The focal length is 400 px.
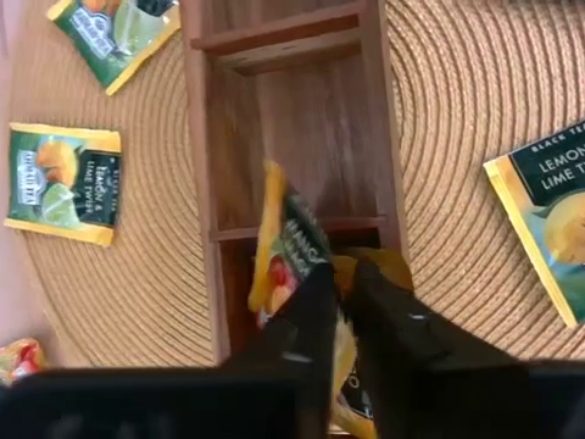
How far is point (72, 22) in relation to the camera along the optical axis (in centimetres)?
23.1

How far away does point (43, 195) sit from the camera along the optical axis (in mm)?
243

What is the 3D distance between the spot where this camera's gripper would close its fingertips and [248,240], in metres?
0.06

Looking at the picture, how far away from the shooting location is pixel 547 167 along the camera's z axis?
0.16 metres

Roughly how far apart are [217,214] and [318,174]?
0.05m

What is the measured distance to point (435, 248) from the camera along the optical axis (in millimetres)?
180

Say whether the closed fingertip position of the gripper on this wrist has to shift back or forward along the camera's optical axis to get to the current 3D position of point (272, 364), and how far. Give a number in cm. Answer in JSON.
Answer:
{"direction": "back", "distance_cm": 5.1}

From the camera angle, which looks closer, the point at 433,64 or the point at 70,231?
the point at 433,64

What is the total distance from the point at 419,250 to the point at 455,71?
0.08 metres

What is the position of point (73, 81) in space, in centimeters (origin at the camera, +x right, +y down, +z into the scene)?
(-12.9, -8.2, 24.0)

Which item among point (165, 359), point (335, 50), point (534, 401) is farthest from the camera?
point (165, 359)

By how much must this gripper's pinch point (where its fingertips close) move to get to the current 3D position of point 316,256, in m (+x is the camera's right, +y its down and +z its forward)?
(-0.009, -0.007, 0.005)

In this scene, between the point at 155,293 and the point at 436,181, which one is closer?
the point at 436,181

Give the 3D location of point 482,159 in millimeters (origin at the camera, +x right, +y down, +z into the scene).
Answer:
(85, -27, 173)

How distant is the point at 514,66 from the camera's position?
0.546ft

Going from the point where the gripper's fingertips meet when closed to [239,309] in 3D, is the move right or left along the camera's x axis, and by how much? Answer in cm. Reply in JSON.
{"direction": "left", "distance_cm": 3.7}

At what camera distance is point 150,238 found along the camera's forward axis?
227mm

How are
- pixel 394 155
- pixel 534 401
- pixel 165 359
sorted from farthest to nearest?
pixel 165 359, pixel 394 155, pixel 534 401

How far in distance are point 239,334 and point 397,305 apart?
0.10 m

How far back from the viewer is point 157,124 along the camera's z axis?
223 millimetres

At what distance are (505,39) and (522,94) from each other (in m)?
0.03

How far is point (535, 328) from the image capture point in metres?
0.17

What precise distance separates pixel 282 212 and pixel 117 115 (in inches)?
6.08

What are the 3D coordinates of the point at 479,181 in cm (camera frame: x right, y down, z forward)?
(8.4, -1.7, 17.3)

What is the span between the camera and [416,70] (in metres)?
0.18

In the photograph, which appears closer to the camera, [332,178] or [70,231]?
[332,178]

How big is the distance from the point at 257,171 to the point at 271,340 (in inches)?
5.37
